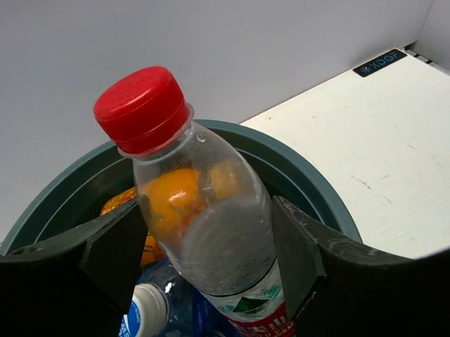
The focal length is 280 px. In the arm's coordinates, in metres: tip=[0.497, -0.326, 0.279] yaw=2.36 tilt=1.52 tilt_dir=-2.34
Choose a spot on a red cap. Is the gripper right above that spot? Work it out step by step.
Red cap: at (143, 110)
Going straight down, the gripper lands at: (209, 202)
Gap right in the picture ≈ -0.008 m
Gap up in the picture ≈ -0.004 m
Picture right, in the arm's axes = (cos(yaw), sin(yaw)) = (cos(2.36), sin(2.36)) = (-0.710, 0.704)
Picture up, in the arm's axes = (-sin(yaw), cos(yaw)) = (-0.704, -0.710)
Move = gap right × picture right + gap up × picture up = -0.008 × (-0.710, 0.704) + (-0.004) × (-0.704, -0.710) = (0.008, -0.003) m
Target = tip + move = (0.497, -0.326) + (0.008, -0.003) = (0.505, -0.329) m
Distance to move = √(0.008² + (-0.003)²) = 0.009 m
Lined up (within 0.02 m)? 0.009 < 0.02, so yes
